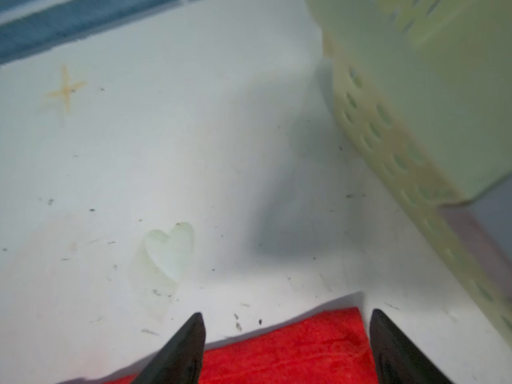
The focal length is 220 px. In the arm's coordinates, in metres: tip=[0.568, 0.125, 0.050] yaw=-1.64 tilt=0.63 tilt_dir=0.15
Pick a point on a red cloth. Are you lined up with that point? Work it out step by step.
Red cloth: pixel (319, 350)
Spot straight below the gripper: (290, 297)
Error right in the picture ~ 0.016 m
Error up in the picture ~ -0.024 m
Picture right, in the arm's axes = (cos(yaw), sin(yaw)) = (cos(-1.64), sin(-1.64)) = (-0.069, -0.998)
Picture up, in the arm's axes = (-sin(yaw), cos(yaw)) = (0.998, -0.069)
Move = error right * picture right + error up * picture up = 0.016 * (-0.069, -0.998) + (-0.024) * (0.998, -0.069) = (-0.025, -0.014) m
Goal = tip + move = (0.568, 0.125) + (-0.025, -0.014) = (0.543, 0.111) m
Length of the move = sqrt((-0.025)**2 + (-0.014)**2) = 0.029 m
Lined up (within 0.02 m)? 0.029 >= 0.02, so no
